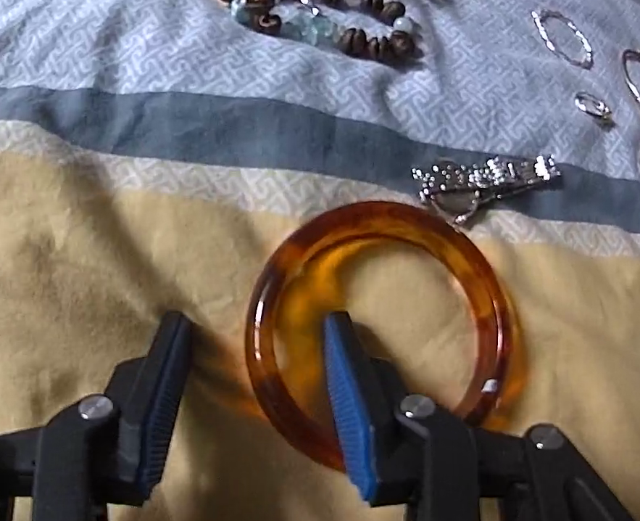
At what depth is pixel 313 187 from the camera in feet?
0.432

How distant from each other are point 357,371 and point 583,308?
92 millimetres

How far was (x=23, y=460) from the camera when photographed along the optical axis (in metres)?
0.065

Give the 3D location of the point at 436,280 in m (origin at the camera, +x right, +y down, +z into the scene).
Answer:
(0.034, 0.006, 0.128)

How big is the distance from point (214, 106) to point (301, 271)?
0.062 m

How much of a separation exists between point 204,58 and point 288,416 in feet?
0.391

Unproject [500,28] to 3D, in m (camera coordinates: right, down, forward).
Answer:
(0.092, -0.108, 0.182)

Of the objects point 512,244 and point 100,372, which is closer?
point 100,372

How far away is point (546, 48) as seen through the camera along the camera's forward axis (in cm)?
18.7

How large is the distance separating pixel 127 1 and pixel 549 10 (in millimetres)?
226

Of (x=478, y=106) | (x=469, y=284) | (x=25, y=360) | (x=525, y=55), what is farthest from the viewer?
(x=525, y=55)

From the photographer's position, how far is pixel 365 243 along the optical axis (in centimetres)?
12.8

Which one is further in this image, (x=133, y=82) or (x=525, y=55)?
(x=525, y=55)

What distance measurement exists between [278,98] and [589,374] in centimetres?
13.9

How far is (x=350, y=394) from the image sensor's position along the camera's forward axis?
88mm

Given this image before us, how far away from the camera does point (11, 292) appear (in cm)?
10.1

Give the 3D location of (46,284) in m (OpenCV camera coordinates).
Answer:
(-0.073, 0.008, 0.104)

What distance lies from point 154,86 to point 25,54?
2.33 inches

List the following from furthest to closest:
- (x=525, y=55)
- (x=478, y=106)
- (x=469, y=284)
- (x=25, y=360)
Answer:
1. (x=525, y=55)
2. (x=478, y=106)
3. (x=469, y=284)
4. (x=25, y=360)

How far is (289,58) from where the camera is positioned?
148 millimetres

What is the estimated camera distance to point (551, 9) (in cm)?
20.5

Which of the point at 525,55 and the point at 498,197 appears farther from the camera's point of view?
the point at 525,55

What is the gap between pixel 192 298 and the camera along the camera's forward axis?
0.373ft
